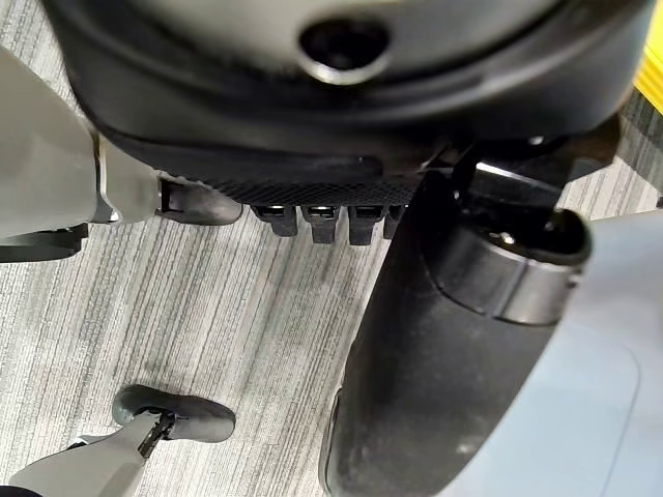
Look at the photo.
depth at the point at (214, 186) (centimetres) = 8.6
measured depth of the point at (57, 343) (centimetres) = 50.6
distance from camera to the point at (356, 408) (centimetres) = 10.2
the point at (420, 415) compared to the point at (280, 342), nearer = point at (420, 415)
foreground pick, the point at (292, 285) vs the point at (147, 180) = point at (147, 180)
